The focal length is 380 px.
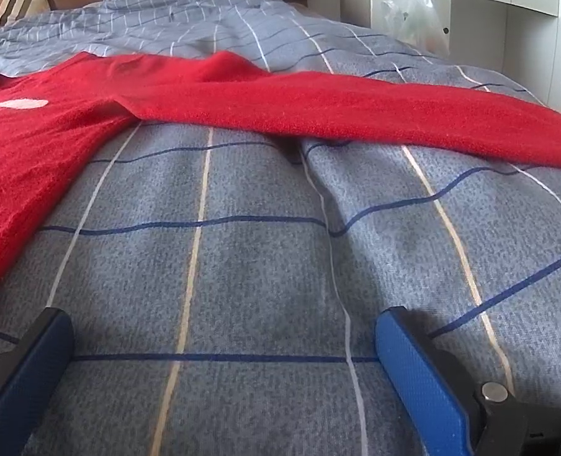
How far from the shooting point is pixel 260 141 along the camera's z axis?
0.573ft

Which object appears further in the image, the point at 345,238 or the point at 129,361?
the point at 345,238

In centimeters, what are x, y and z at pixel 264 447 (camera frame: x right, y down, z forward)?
(-0.2, 4.7, 7.3)

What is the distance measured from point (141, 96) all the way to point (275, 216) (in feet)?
0.472

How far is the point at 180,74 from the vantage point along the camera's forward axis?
0.268 metres

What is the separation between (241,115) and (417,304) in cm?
13.0

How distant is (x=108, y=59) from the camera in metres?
0.319

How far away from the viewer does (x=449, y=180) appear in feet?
0.450

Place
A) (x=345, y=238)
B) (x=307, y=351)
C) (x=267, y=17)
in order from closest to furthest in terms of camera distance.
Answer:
(x=307, y=351)
(x=345, y=238)
(x=267, y=17)

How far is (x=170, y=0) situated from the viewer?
1160 mm

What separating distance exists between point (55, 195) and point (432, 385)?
0.494 ft

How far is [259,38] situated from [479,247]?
347 millimetres

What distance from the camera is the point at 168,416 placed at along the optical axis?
7.6 cm

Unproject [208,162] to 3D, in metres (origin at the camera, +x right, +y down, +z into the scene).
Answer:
(-0.030, -0.028, 0.158)

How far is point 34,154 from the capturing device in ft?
0.526

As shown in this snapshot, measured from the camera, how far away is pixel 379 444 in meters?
0.073

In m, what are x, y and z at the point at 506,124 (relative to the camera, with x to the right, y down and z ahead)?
(0.118, -0.050, 0.167)

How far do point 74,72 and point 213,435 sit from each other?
1.172 ft

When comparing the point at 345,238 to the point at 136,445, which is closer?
the point at 136,445

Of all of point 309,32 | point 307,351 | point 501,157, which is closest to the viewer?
point 307,351

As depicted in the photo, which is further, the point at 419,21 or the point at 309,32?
the point at 419,21

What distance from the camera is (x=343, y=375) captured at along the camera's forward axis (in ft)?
0.288
